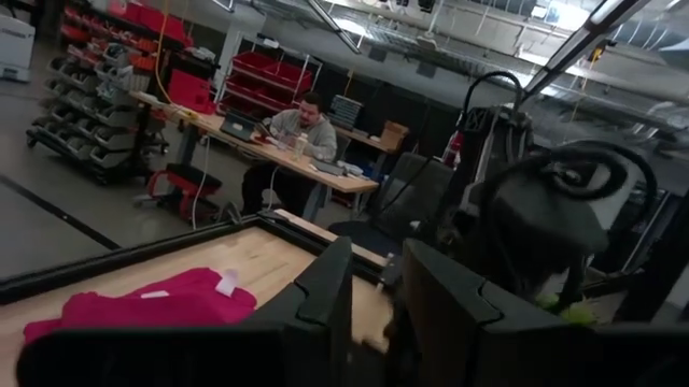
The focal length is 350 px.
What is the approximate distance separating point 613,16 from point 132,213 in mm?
3490

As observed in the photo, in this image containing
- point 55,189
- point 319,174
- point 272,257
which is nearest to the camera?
point 272,257

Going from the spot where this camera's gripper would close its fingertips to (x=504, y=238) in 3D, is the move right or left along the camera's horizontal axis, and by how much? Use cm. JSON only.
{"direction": "right", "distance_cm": 8.7}

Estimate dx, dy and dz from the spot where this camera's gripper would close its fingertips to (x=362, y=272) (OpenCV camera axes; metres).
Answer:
(0.023, 0.145, 0.646)

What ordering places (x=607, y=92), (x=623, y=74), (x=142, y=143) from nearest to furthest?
(x=142, y=143)
(x=623, y=74)
(x=607, y=92)

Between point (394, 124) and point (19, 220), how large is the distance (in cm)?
391.9

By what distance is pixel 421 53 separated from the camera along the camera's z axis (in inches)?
189.57

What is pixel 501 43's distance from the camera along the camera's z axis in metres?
3.86

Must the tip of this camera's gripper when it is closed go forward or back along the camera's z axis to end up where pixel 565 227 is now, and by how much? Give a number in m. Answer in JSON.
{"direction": "forward", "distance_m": 0.097}

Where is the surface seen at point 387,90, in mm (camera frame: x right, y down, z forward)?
(559, -1481, 4865)

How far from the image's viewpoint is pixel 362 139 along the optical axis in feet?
15.30

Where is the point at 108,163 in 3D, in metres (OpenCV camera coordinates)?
(-1.947, -0.268, 2.818)

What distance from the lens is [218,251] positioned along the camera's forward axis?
623 millimetres

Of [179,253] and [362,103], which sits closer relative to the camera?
[179,253]

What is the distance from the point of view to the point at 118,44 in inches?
106.72

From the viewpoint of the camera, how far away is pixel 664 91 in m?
3.31

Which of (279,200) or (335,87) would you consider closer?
(279,200)

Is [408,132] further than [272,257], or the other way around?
[408,132]

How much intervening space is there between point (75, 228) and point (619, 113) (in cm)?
525.8

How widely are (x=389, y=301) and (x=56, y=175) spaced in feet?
10.05

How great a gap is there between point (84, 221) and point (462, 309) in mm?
2720

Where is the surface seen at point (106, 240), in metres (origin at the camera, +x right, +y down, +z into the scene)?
(-1.455, 0.263, 2.085)

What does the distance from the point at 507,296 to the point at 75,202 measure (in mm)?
2991

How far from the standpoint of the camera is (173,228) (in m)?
2.57

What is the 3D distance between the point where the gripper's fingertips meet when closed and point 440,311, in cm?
3.5

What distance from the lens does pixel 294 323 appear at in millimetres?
59

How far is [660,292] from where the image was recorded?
0.55 meters
